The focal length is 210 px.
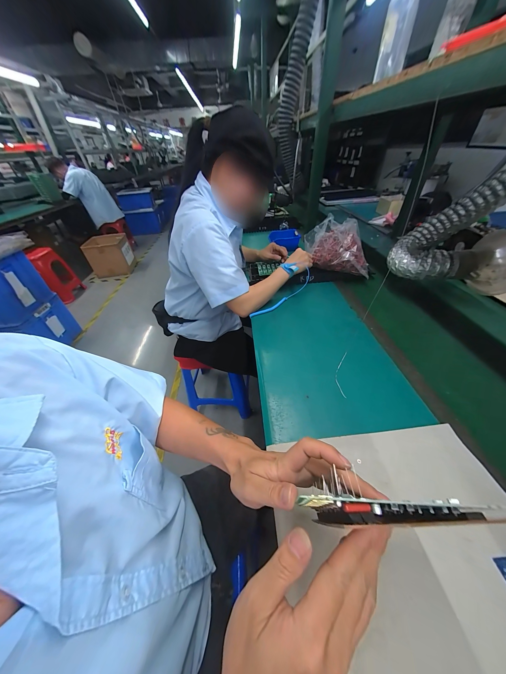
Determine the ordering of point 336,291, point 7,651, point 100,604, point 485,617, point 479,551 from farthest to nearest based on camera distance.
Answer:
point 336,291, point 479,551, point 485,617, point 100,604, point 7,651

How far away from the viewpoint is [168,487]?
0.36m

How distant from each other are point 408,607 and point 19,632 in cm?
35.1

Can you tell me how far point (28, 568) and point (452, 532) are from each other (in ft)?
1.41

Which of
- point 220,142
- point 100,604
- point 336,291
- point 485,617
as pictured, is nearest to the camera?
point 100,604

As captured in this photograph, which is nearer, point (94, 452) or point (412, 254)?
point (94, 452)

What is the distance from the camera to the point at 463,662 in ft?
0.69

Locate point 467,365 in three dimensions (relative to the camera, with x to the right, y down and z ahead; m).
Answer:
(0.467, 0.061, 0.465)

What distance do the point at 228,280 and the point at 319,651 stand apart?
0.58 meters

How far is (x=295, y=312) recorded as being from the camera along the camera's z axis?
63.8cm

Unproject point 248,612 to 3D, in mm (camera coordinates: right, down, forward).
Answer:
(-3, 206, 160)

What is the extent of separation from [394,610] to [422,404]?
11.25 inches

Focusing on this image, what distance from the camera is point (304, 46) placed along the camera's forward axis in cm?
102.1

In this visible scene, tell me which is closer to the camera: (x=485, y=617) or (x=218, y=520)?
(x=485, y=617)

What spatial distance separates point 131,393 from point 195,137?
689 millimetres

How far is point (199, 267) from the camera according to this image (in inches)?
22.80

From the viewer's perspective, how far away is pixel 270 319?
2.056 ft

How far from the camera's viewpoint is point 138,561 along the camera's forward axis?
9.54 inches

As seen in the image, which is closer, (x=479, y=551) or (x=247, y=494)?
(x=247, y=494)

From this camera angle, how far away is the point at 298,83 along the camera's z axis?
123.3 centimetres

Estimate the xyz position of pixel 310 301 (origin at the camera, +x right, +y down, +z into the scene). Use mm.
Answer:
(179, -111, 669)

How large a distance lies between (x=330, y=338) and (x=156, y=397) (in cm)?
41.9

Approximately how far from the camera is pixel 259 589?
165 mm
